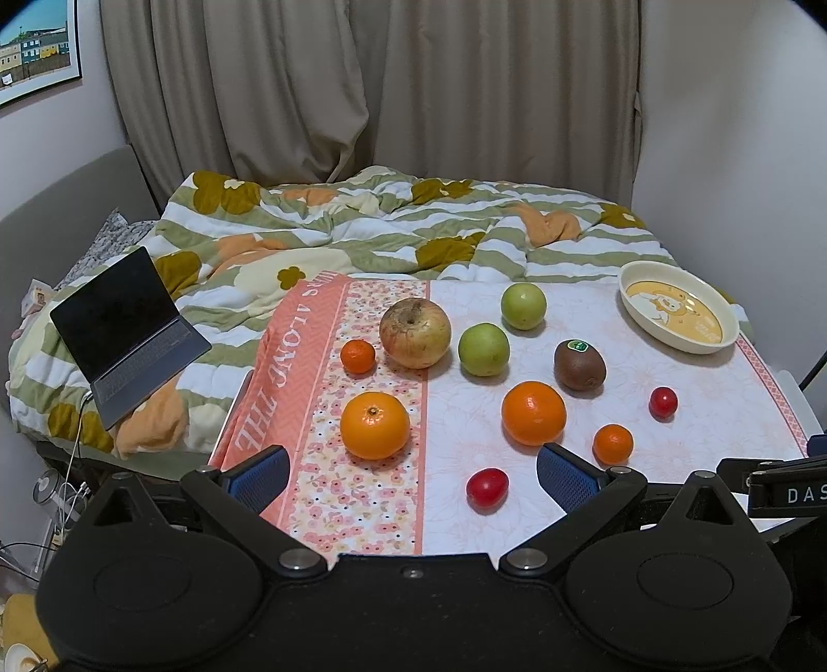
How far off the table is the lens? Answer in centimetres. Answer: The camera is at 28.8 centimetres.
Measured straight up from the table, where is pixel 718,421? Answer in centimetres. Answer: Its height is 0.0 centimetres.
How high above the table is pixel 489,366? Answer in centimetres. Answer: It's 2.3 centimetres up.
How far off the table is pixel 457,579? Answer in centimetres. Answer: It's 22.1 centimetres up.
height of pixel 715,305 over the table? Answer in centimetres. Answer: It's 1.9 centimetres up.
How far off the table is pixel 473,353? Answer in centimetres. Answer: Its height is 3.3 centimetres.
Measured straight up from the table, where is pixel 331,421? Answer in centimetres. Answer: Its height is 0.0 centimetres.
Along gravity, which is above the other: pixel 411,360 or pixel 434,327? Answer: Pixel 434,327 is higher.
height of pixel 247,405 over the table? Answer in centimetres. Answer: Its height is 3.3 centimetres.
